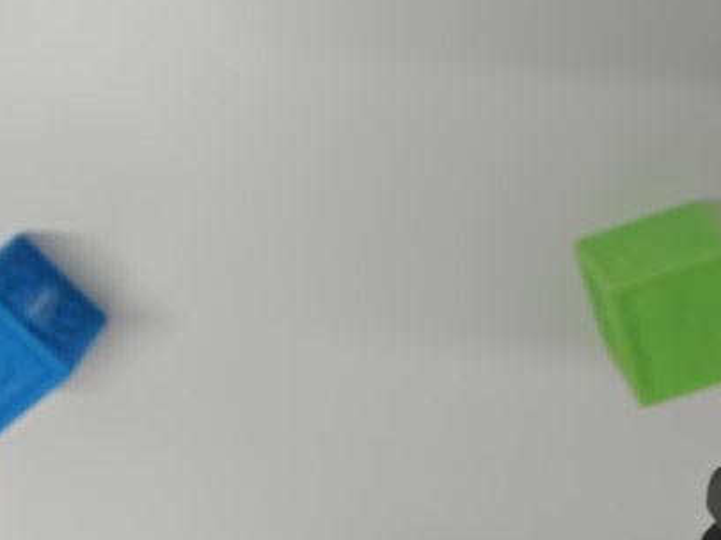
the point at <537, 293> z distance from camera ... 39.5 centimeters.
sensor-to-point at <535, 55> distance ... 36.0 centimeters.
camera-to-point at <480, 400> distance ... 41.4 centimeters.
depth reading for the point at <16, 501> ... 43.5 centimeters.
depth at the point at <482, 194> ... 38.0 centimeters.
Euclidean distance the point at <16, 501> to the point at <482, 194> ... 26.4 centimeters.
